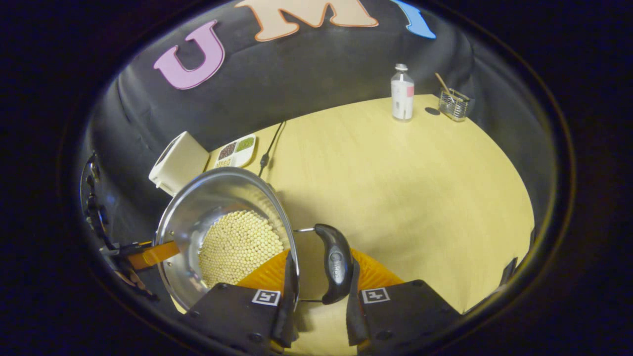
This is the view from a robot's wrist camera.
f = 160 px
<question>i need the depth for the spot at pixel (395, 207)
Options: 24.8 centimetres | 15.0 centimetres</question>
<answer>24.8 centimetres</answer>
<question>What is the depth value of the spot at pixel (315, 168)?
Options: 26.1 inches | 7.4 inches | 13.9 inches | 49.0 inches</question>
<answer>13.9 inches</answer>
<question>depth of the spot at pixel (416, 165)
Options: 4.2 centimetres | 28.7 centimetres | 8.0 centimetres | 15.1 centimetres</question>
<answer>28.7 centimetres</answer>
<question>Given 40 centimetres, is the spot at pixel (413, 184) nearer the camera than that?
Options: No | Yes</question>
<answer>Yes</answer>
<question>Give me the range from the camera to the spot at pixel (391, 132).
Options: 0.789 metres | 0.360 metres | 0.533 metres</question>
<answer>0.360 metres</answer>
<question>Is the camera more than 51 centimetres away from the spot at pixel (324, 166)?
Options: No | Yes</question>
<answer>No</answer>
